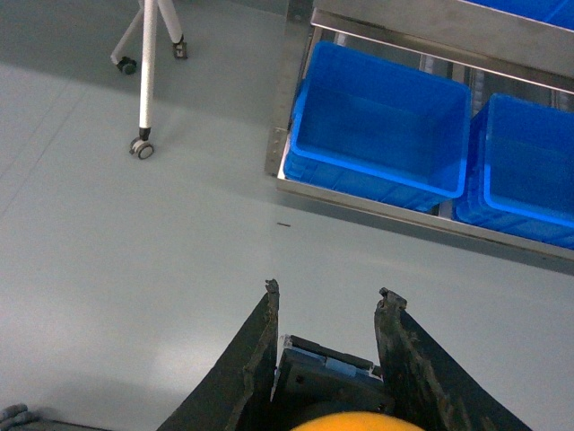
What depth does the camera see the low rack shelf at x=376, y=206 at, in centimetres? Tell me briefly. Approximately 95.8 centimetres.
Is it point x=248, y=389 or point x=319, y=215 that's farther from the camera? Answer in a sentence. It's point x=319, y=215.
How far off is point x=21, y=327 from whoever took this picture, in centimetres? Tell me briefly. Somewhere near 92.0 centimetres.
Could you estimate how far point x=359, y=240 is from the camera, in centimetres? Tell me briefly. Estimated at 113.8 centimetres.
If I'm looking through this camera, how far away is point x=431, y=183, in centimetres? Answer in a sentence. I'd say 96.6 centimetres.
What is the distance between the camera and point x=533, y=34, in centimetres? Tell me briefly. Roughly 48.3 centimetres.
